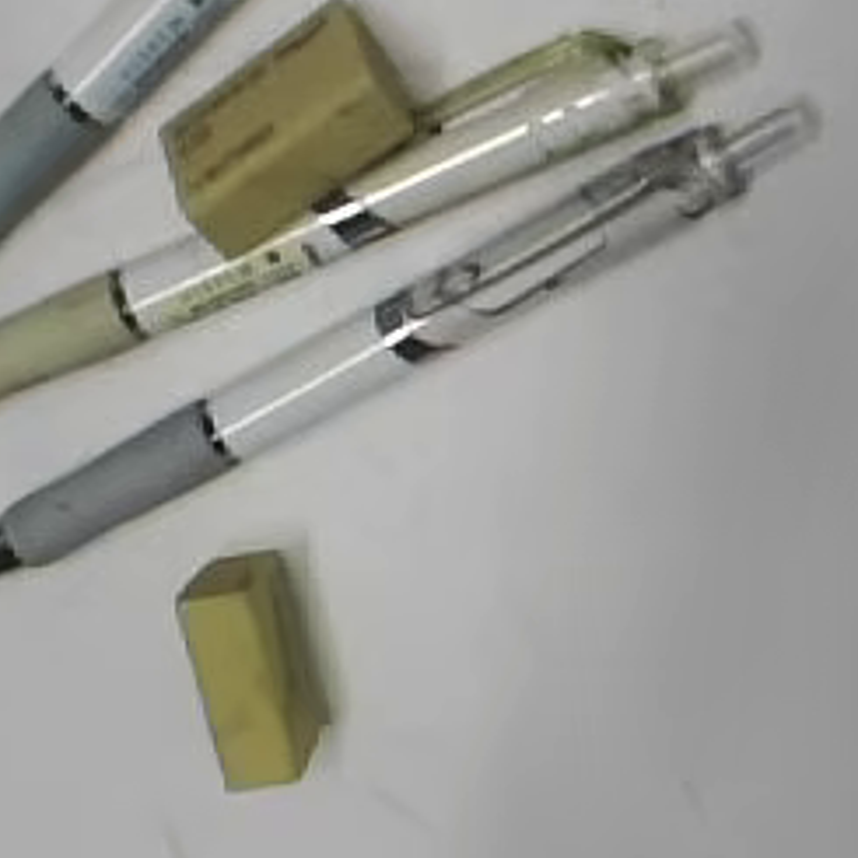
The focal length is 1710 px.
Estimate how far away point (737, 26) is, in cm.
23.3
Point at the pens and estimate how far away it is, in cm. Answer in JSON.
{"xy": [260, 414], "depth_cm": 25.9}
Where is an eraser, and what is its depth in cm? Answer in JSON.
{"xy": [253, 674], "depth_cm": 25.6}
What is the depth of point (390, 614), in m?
0.270
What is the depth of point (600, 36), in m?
0.236
